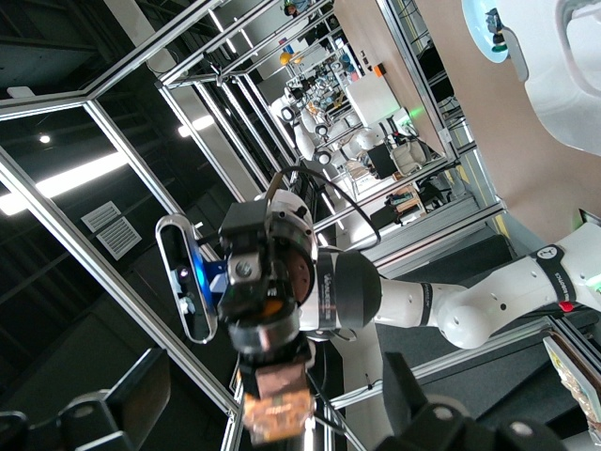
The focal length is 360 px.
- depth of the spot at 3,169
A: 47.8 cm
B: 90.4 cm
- B
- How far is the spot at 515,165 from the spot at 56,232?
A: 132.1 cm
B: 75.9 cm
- A
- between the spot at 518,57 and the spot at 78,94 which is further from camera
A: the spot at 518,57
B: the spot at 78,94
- B
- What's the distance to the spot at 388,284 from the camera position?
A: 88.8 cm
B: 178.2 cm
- A
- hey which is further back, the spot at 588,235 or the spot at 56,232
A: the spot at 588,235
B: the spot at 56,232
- B
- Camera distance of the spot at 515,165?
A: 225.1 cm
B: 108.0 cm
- B
